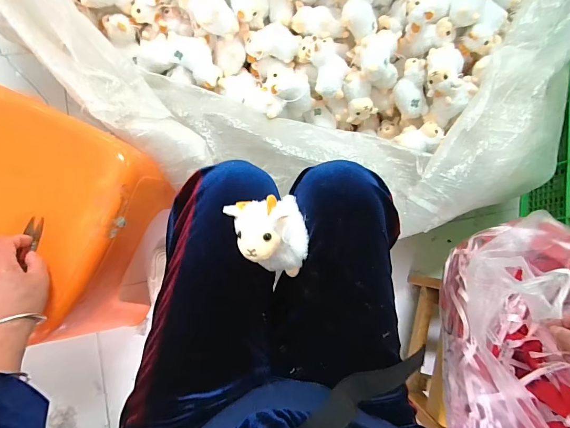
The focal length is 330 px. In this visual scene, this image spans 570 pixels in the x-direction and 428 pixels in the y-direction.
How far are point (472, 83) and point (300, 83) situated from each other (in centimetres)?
36.1

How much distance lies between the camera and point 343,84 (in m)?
0.73

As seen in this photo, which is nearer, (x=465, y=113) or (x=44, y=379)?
(x=465, y=113)

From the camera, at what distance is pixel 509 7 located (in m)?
0.71

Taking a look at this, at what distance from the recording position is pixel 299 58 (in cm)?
77.2

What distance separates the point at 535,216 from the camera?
0.55 m

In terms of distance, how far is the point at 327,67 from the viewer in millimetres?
708

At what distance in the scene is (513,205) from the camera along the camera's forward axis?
88.8 cm

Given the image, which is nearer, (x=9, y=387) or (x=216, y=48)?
(x=9, y=387)

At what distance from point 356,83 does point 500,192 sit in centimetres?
37.6

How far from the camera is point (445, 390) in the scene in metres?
0.54

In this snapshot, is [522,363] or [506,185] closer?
[522,363]

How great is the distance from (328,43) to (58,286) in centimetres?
66.2

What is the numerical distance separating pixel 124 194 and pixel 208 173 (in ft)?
0.58

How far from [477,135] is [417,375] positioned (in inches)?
21.27

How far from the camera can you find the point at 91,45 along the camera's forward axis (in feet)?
2.00

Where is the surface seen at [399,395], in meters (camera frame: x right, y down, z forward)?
(0.144, 0.226, 0.403)

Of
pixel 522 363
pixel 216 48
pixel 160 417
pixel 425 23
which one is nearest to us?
pixel 160 417

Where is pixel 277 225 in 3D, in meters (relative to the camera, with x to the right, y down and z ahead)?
(-0.006, 0.011, 0.326)

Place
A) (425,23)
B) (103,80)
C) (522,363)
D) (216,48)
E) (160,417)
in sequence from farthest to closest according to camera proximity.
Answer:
(216,48) → (425,23) → (103,80) → (522,363) → (160,417)

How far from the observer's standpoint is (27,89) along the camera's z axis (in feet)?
2.84

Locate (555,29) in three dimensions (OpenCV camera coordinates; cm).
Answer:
(55.1, -37.6, 63.2)

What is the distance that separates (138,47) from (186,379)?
0.72 metres
